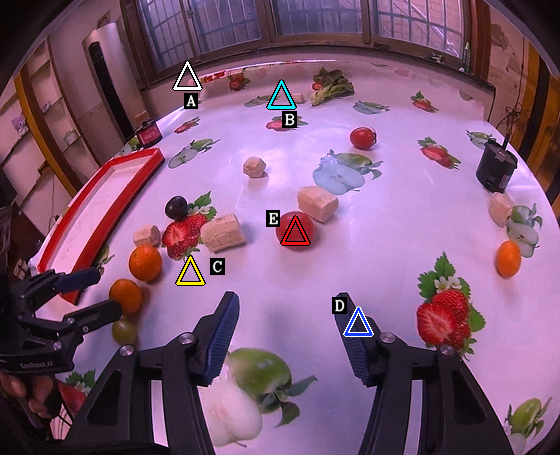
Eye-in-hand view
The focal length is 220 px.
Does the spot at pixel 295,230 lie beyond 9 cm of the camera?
yep

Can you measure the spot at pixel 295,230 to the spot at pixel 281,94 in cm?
48.2 cm

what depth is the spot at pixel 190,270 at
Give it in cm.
18.7 cm

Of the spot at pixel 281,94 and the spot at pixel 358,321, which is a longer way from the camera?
the spot at pixel 281,94

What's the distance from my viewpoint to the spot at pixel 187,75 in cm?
121.5 cm

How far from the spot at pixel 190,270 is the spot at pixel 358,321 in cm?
15.8 cm

